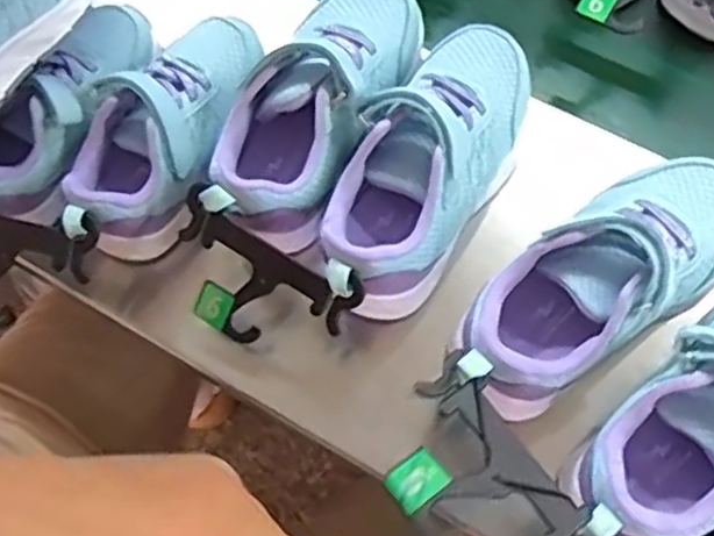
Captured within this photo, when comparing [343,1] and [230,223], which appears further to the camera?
[343,1]

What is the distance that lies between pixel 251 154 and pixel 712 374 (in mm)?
268

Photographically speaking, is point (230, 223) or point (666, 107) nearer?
point (230, 223)

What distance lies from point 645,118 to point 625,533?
12.27 inches

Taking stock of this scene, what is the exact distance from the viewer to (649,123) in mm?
539

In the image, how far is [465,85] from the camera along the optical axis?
424 millimetres

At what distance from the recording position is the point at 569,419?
460mm

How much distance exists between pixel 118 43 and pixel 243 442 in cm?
78.0

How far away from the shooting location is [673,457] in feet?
1.252

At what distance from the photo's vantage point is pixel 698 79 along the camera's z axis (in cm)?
52.5

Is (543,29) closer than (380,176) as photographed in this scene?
No

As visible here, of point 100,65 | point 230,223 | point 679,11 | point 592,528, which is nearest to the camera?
point 592,528

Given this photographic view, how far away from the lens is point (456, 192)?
0.402 meters

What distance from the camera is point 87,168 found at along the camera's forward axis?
428 mm

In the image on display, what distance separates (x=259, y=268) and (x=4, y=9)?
186mm

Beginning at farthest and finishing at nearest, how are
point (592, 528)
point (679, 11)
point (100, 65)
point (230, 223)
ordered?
point (679, 11), point (100, 65), point (230, 223), point (592, 528)

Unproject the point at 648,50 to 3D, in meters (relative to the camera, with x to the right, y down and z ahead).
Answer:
(0.202, -0.151, 0.530)

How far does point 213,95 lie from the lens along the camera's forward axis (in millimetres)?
442

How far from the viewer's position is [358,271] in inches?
15.14

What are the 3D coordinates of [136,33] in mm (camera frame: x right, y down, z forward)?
(-133, -142, 470)

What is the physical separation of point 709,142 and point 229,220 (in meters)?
0.337

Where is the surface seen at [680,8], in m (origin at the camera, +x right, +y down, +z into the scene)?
(0.219, -0.175, 0.515)

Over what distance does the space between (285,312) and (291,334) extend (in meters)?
0.015
